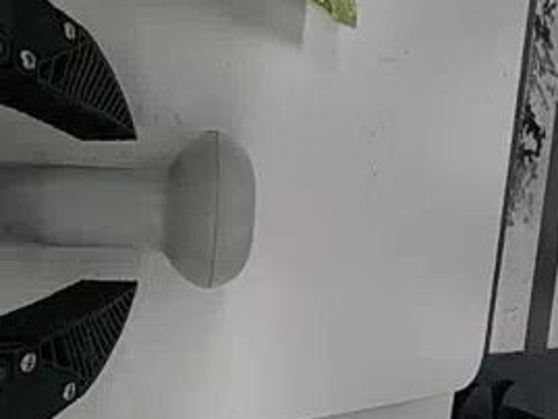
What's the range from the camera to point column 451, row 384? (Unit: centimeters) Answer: Estimated at 43.2 cm.
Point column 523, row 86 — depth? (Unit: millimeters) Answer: Depth: 2170 mm.
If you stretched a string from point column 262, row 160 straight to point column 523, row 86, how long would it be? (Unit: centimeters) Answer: Straight line: 231.7 cm.
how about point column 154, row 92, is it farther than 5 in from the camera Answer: Yep
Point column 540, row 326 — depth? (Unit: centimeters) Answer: Point column 540, row 326 sits about 249.6 cm away.
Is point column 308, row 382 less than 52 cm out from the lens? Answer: Yep
